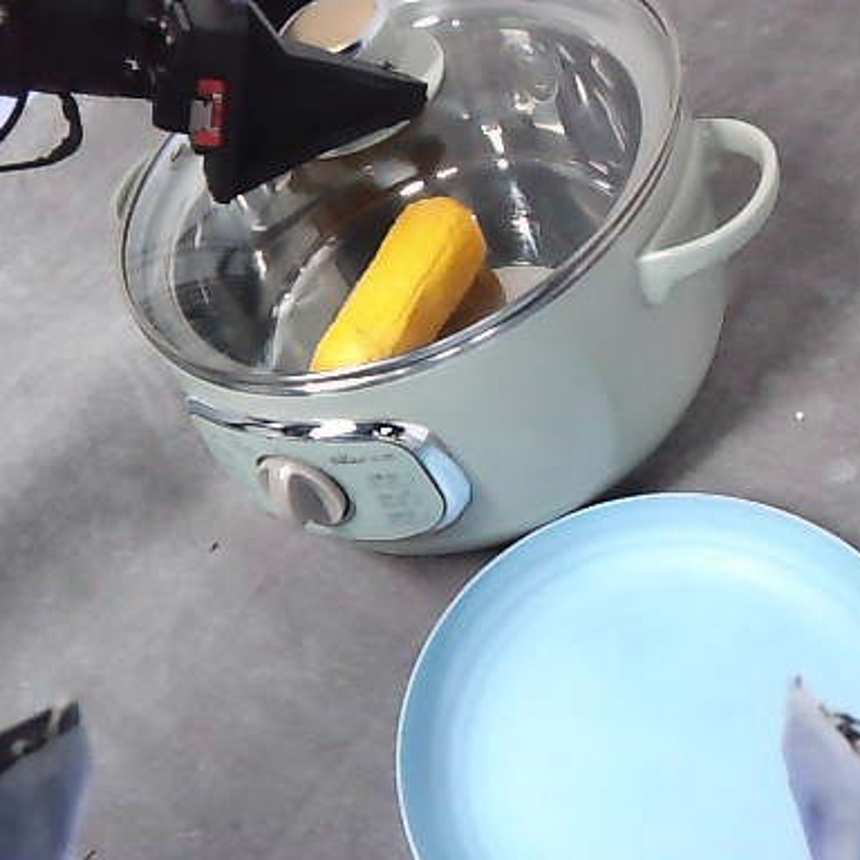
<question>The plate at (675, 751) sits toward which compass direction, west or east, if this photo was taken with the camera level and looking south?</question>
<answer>west</answer>
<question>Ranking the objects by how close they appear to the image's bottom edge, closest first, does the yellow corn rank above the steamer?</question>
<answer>no</answer>
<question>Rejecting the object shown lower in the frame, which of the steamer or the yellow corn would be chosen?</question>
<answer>the yellow corn</answer>
